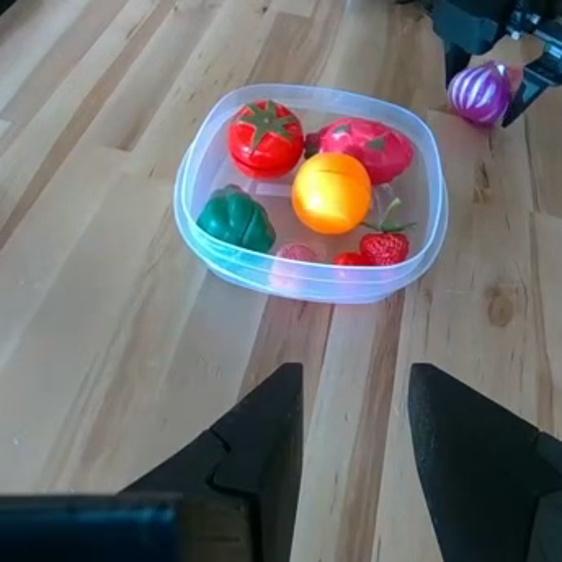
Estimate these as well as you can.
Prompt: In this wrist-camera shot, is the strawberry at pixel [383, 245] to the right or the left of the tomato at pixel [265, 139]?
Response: Right

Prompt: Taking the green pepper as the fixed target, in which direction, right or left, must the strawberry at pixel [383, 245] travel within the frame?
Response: Left

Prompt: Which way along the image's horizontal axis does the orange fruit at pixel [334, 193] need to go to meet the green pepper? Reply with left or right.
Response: Left

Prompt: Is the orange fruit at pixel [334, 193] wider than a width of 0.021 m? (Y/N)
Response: Y

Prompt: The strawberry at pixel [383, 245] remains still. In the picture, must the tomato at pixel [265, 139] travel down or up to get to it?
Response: Down

